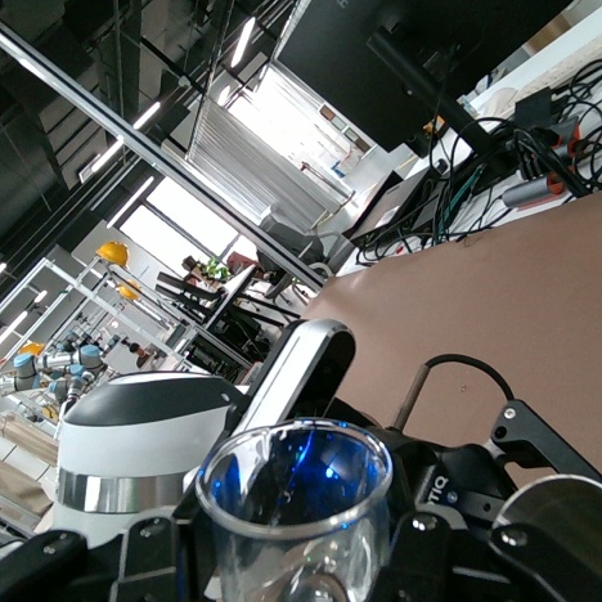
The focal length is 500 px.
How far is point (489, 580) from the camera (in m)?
0.102
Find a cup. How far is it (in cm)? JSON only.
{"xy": [293, 492], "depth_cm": 15.1}
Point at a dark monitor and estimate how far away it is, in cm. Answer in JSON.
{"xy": [483, 22], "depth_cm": 78.7}
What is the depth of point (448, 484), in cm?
22.6
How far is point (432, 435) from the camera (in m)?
0.535
